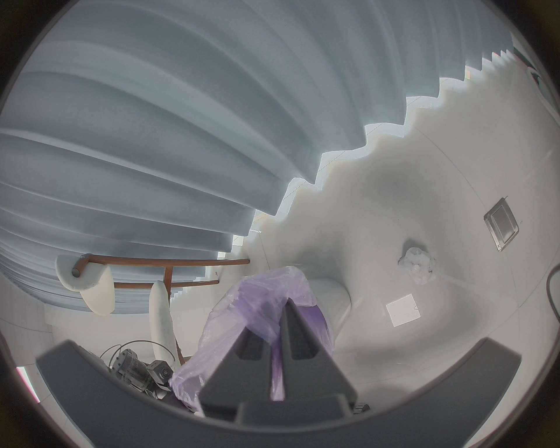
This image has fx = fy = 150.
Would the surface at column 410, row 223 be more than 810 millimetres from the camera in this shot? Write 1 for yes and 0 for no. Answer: 0
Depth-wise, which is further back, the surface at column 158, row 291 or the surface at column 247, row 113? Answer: surface at column 158, row 291
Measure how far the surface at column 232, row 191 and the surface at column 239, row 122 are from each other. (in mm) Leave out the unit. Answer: 220
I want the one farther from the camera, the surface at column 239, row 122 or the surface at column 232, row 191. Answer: surface at column 232, row 191
